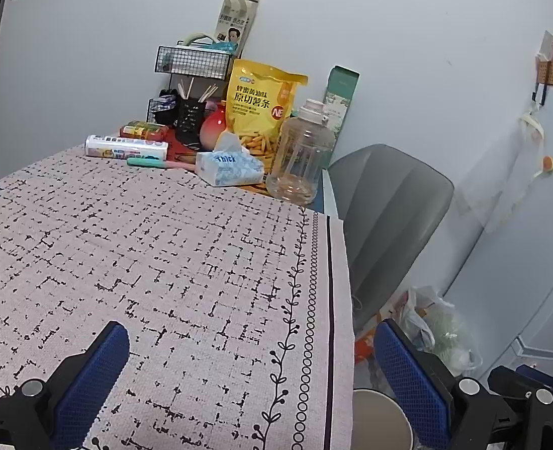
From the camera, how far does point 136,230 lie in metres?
0.434

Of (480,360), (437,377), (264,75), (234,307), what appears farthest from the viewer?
(480,360)

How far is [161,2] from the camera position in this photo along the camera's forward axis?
0.904 meters

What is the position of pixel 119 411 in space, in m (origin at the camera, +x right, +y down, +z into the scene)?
(-0.128, 0.156, 0.200)

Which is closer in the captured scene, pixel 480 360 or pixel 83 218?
pixel 83 218

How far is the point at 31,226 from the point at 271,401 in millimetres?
404

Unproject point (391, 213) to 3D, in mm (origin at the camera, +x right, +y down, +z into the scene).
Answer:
(353, -38, 900)

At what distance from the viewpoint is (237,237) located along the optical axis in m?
0.497

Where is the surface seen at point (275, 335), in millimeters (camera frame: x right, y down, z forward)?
(0, 126, 338)

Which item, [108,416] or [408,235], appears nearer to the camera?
[108,416]

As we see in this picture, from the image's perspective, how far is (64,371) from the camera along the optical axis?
7.0 centimetres

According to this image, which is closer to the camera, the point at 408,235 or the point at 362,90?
the point at 408,235

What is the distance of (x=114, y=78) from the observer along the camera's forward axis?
1.049m

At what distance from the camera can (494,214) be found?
998mm

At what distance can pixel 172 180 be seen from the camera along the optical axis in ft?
2.028

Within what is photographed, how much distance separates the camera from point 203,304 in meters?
0.347

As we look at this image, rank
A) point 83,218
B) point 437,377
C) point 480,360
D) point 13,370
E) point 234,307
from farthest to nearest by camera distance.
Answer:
point 480,360 > point 83,218 > point 234,307 > point 13,370 > point 437,377

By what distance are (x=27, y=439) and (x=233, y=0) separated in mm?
1065

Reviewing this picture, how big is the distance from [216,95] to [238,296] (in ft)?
2.454

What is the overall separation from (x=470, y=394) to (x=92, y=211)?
517mm

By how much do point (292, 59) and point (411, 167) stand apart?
1.763 feet

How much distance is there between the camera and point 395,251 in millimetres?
801

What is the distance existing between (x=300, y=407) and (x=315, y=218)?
442 millimetres
